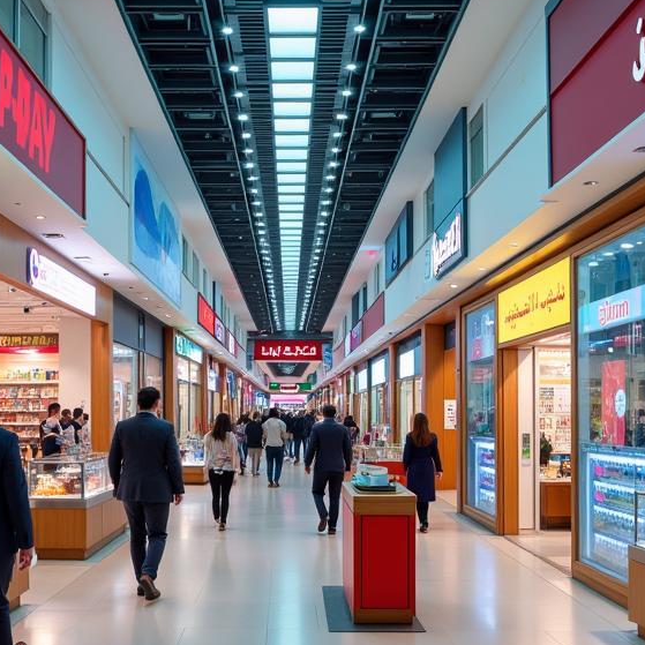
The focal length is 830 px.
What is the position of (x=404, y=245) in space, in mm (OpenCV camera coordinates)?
(1586, -1494, 16539)

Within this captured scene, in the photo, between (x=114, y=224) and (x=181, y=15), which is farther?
(x=114, y=224)

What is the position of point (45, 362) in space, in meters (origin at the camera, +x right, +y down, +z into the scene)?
(-4.61, 0.68, 13.47)

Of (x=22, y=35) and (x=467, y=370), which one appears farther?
(x=467, y=370)

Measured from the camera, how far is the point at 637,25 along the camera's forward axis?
5.28 metres

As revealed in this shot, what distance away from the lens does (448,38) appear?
28.5 ft

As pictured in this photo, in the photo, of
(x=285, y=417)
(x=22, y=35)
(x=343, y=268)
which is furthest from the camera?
(x=285, y=417)

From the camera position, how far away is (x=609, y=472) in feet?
24.4

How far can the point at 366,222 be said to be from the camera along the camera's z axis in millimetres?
18470

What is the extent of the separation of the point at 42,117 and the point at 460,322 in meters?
8.37

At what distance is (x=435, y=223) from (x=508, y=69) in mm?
3844

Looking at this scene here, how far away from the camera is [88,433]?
12.1 metres

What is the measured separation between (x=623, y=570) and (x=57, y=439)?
672cm

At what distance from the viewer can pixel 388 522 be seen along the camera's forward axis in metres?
5.91

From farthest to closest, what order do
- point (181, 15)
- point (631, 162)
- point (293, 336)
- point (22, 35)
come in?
point (293, 336)
point (181, 15)
point (22, 35)
point (631, 162)

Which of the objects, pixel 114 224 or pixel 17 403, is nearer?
pixel 114 224

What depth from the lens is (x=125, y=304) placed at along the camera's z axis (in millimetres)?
14389

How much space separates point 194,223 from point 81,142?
9573mm

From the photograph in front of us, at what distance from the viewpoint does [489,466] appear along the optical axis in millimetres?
11819

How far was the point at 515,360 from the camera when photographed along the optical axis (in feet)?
36.3

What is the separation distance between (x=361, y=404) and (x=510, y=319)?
1865 centimetres

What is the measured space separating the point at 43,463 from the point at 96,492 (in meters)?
0.82

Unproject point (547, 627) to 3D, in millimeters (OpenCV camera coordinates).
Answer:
(1620, 2206, 5973)
